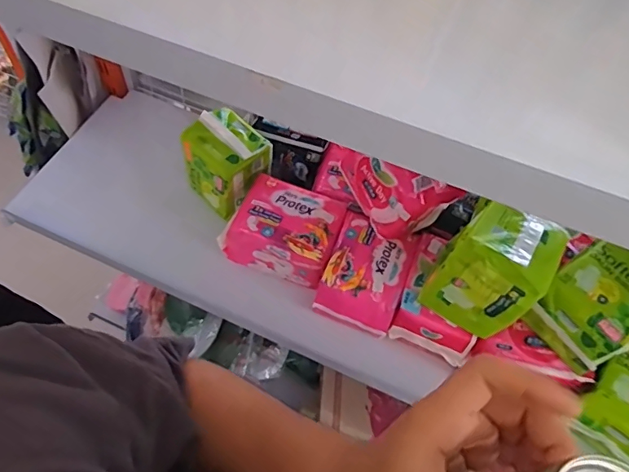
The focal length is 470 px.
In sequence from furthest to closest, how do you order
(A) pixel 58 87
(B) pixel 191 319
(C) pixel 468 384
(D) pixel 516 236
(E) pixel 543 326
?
(B) pixel 191 319
(A) pixel 58 87
(E) pixel 543 326
(D) pixel 516 236
(C) pixel 468 384

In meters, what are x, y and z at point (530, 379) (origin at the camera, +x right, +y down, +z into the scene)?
(0.099, 0.066, 0.227)

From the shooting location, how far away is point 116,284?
38.79 inches

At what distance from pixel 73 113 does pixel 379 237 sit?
51.9cm

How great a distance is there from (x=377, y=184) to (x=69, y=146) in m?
0.493

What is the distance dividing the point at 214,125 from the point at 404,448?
479 mm

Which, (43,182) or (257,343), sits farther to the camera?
(257,343)

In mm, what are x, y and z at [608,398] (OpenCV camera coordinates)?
(300, 167, 513)

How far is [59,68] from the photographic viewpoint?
0.679 meters

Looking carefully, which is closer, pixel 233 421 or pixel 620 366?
pixel 233 421

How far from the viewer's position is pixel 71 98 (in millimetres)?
715

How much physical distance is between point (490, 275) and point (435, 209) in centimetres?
11.0

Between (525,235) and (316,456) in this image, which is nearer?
(316,456)

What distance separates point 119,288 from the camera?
978mm

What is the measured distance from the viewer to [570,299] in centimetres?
48.6

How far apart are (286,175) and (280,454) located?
1.472ft

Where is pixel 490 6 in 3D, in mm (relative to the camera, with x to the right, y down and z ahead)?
(153, -201, 425)

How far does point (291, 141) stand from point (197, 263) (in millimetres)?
268

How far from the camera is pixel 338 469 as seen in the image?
0.273 m

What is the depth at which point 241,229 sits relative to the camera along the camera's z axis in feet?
1.884

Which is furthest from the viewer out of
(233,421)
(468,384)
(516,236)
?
(516,236)

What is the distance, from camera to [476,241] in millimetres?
461

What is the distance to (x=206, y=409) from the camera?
1.115 ft
